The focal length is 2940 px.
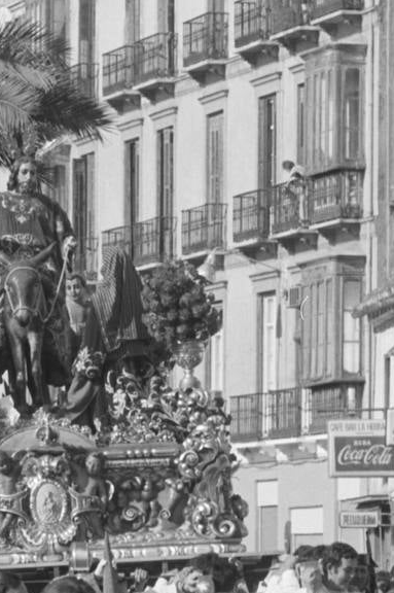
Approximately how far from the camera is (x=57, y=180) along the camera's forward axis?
177ft

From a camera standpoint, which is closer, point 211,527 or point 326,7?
point 211,527

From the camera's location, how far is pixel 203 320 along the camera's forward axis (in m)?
26.1

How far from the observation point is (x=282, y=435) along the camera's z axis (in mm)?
47417

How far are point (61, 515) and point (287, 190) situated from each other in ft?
79.1

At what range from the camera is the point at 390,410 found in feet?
123

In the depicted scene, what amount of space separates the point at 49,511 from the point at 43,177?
363 centimetres

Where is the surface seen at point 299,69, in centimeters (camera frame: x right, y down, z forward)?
(166, -366, 4778)

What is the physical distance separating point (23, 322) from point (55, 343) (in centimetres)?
41

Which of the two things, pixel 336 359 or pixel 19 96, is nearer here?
pixel 19 96

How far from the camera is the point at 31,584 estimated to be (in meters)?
23.4

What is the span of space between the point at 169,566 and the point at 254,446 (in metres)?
24.2

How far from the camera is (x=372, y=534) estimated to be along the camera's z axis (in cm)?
4493

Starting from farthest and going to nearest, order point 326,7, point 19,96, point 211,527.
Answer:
point 326,7 → point 19,96 → point 211,527

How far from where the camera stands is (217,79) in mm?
50493

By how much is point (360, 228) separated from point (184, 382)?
21.7 m

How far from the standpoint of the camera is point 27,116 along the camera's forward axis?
116ft

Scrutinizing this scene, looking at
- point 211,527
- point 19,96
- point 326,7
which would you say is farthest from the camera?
point 326,7

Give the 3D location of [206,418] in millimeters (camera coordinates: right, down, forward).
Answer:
(79, 1029, 24851)

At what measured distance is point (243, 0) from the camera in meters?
48.9

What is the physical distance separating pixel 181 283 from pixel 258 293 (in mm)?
23198

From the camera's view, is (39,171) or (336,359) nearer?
(39,171)

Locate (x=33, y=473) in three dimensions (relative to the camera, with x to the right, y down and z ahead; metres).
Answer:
(-1.34, 1.44, 24.03)
